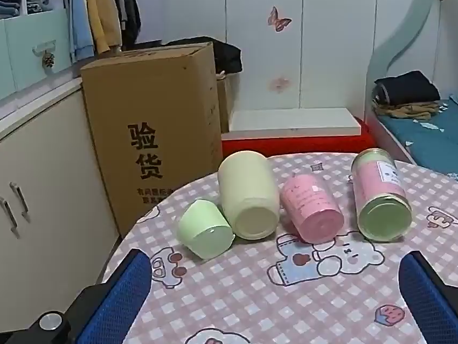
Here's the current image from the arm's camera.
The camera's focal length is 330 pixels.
Input: With x increasing rightward in the image, would sorting the list [the green cup at pixel x=204, y=229, the pink cup at pixel x=312, y=207] by ascending x leave it unchanged?
Output: yes
Input: If a marble started at the cardboard box at pixel x=150, y=101 and rolled straight toward the right edge of the photo, would it cross the photo's centre line?
Output: yes
Input: To make the pink cup at pixel x=312, y=207 bump the green cup at pixel x=204, y=229 by a sideways shove, should the shove go rightward or leftward, as the camera sees it?
Output: leftward
